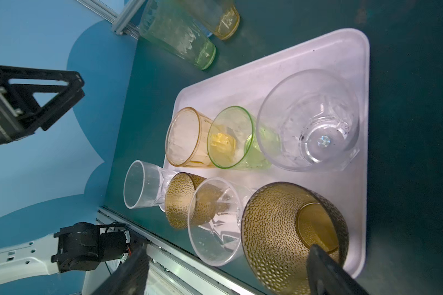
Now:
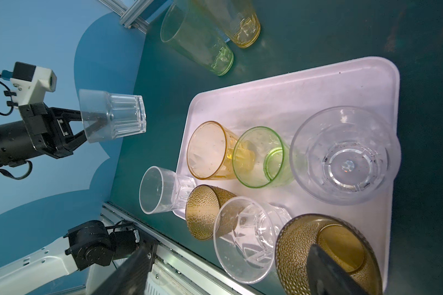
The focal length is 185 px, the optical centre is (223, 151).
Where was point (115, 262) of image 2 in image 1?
[107, 264]
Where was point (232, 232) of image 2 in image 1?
[210, 221]
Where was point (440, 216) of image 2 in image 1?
[417, 183]
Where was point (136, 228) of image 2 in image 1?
[127, 229]
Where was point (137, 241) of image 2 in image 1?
[128, 241]
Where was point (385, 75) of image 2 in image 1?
[356, 46]
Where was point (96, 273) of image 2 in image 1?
[91, 279]
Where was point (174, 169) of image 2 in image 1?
[161, 165]
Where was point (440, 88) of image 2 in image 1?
[410, 52]
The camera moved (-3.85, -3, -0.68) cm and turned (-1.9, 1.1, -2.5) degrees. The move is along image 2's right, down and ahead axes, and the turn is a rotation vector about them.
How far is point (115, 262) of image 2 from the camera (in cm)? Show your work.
In image 1: (107, 264)
Lens distortion: small, but non-square pixels can throw off triangulation
Estimated depth ≈ 56.5 cm
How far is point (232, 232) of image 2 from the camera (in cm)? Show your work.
In image 1: (210, 221)
Lens distortion: small
With the camera's turn undone = (210, 221) rotated by (1.9, -1.1, 2.5) degrees = (204, 213)
Shift in x = 204 − 232 = -28 px
Pixels from centre = 204 − 223 = -19 px
Depth = (focal length × move right − pixels from centre × move ahead) / shift = (185 × (-3.85) − (-19) × (-0.68)) / (-28) = (-712.25 − 12.92) / (-28) = -725.17 / (-28) = 25.9 cm
